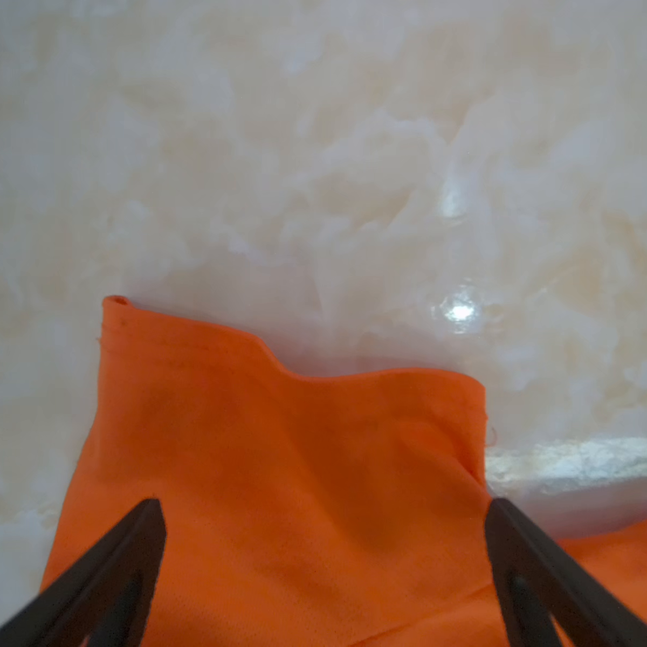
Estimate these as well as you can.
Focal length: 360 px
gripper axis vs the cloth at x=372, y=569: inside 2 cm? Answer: no
